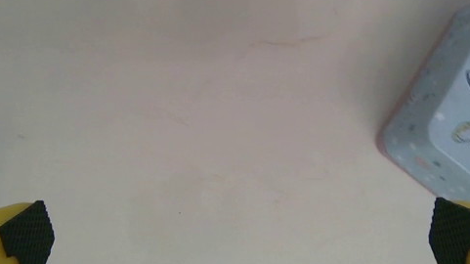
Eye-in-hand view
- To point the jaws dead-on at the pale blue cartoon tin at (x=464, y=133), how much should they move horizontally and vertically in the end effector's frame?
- 0.149 meters right, 0.072 meters down
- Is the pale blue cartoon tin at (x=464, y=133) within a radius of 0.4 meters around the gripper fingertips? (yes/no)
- yes
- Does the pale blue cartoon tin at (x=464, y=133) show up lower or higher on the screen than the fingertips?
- higher
